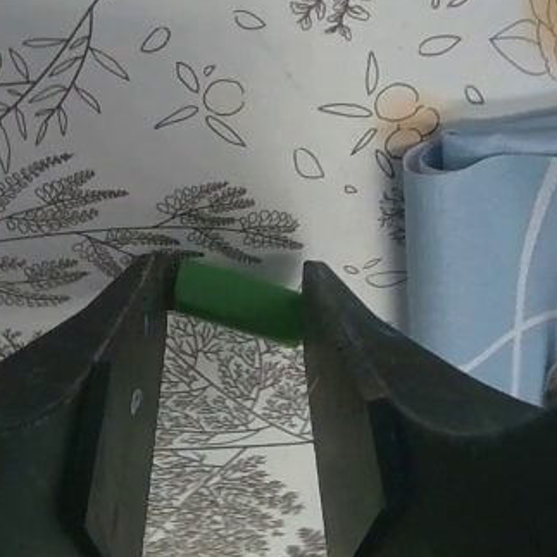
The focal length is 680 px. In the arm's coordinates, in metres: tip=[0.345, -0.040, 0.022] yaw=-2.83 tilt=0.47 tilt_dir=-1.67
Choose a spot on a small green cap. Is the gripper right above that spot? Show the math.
Small green cap: at (228, 297)
Going straight down, the gripper lands at: (233, 272)
Gap right in the image ≈ -0.002 m
Gap up in the image ≈ -0.004 m
Image right, in the arm's axes = (cos(yaw), sin(yaw)) = (cos(-2.83), sin(-2.83)) = (-0.952, -0.307)
Image up, in the arm's axes = (-sin(yaw), cos(yaw)) = (0.307, -0.952)
Move = gap right × image right + gap up × image up = -0.002 × (-0.952, -0.307) + (-0.004) × (0.307, -0.952) = (0.001, 0.004) m
Target = tip + move = (0.345, -0.040) + (0.001, 0.004) = (0.346, -0.036) m
Length of the move = √(0.001² + 0.004²) = 0.004 m
Lined up (within 0.02 m)? 0.004 < 0.02, so yes
